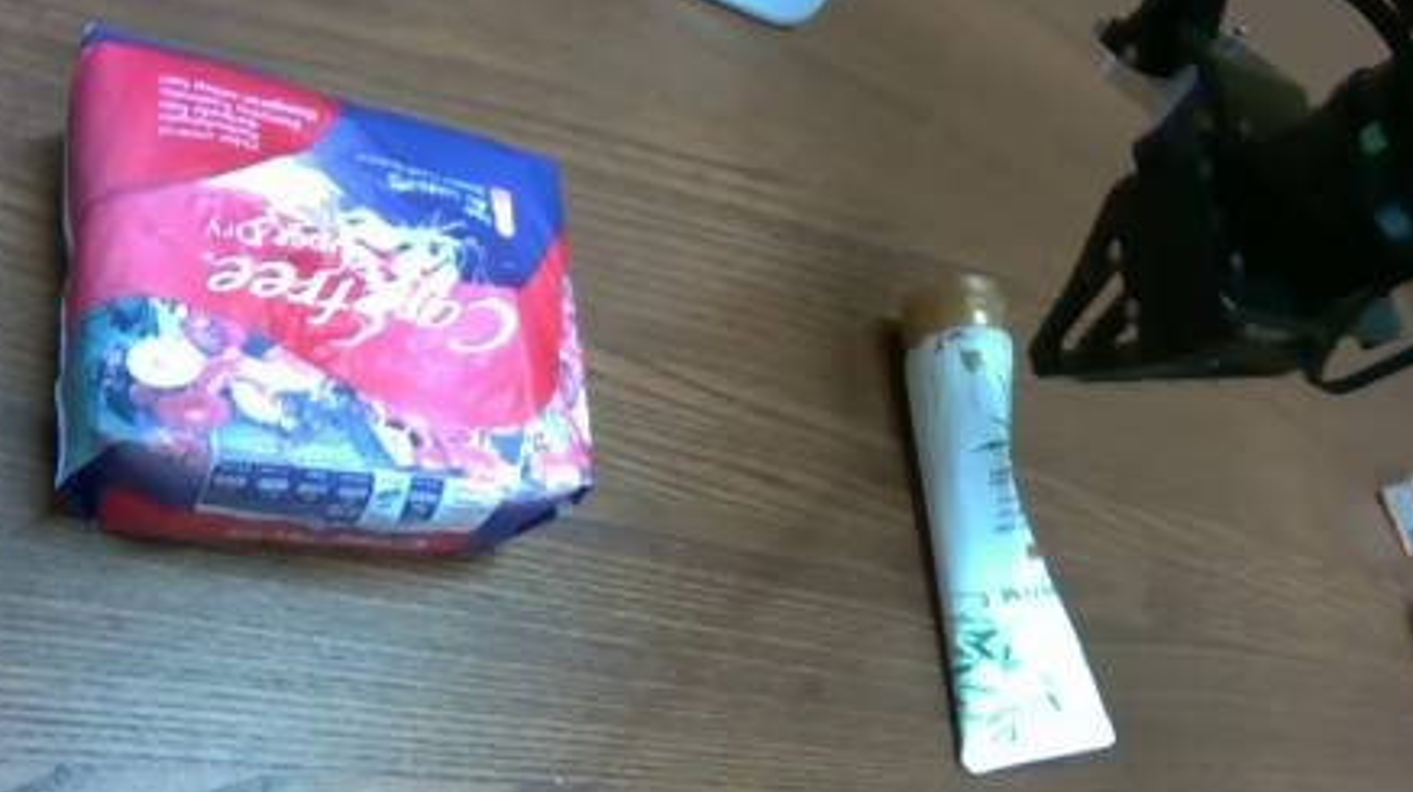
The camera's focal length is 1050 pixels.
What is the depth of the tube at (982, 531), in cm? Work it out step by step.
Actual size ≈ 20.3 cm
Edge pixels: (920, 287), (1040, 757)
Apparent size = √((1040 - 920)² + (757 - 287)²) = 485 px
Depth = focal length · actual size / apparent size = 1050 · 20.3 / 485 = 43.9 cm
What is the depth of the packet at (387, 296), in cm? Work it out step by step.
Actual size ≈ 12.6 cm
Edge pixels: (71, 280), (574, 307)
Apparent size = √((574 - 71)² + (307 - 280)²) = 504 px
Depth = focal length · actual size / apparent size = 1050 · 12.6 / 504 = 26.2 cm
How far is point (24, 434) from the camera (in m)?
0.266
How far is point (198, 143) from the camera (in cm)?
25.7
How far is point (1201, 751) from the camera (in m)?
0.517
